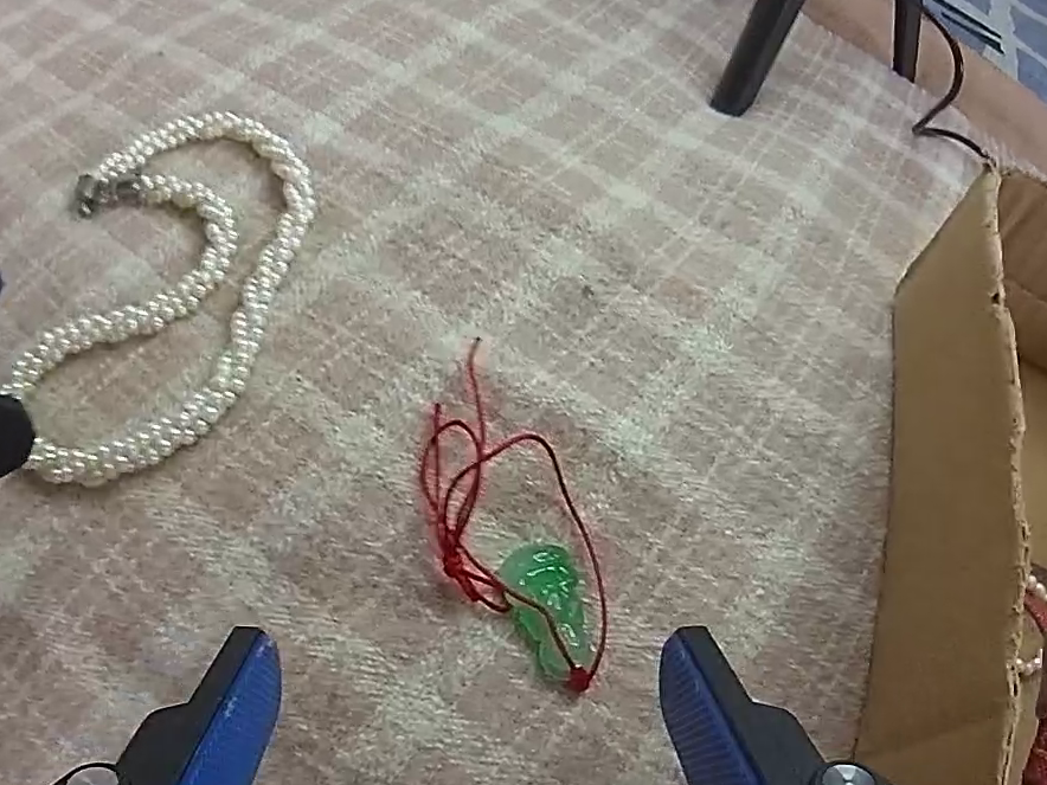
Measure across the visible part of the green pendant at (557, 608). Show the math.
True size ≈ 1.5 cm
Endpoints: (514, 621), (583, 602)
Size in the image = √((583 - 514)² + (621 - 602)²) = 72 px
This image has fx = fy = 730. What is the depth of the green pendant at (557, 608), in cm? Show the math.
Distance = focal length · true size / size in the image = 730 · 1.5 / 72 = 15.2 cm
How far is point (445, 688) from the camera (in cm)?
14.2
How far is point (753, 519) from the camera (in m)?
0.164
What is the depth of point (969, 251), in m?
0.143
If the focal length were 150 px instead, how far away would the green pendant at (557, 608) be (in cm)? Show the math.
Distance = focal length · true size / size in the image = 150 · 1.5 / 72 = 3.1 cm
